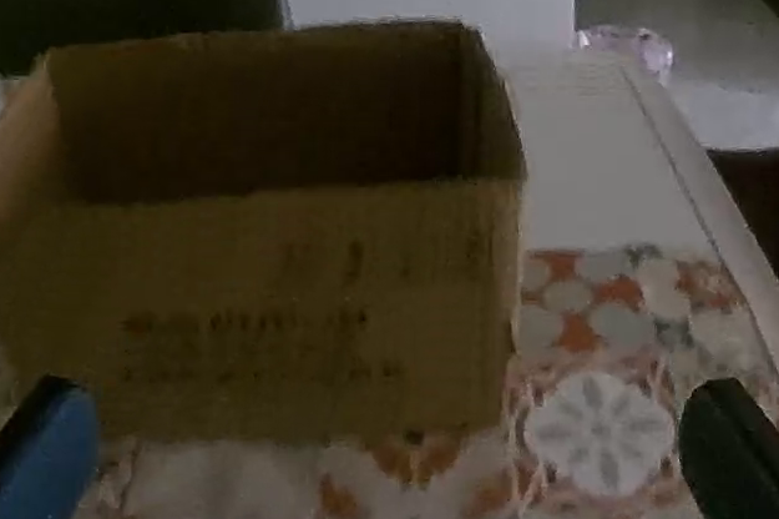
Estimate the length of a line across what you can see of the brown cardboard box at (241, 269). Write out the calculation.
Real size: about 20.3 cm
Edges: (226, 35), (252, 438)
Apparent size = sqrt((252 - 226)^2 + (438 - 35)^2) = 404 px
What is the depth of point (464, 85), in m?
0.401
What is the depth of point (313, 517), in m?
0.320
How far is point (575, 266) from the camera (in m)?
0.458
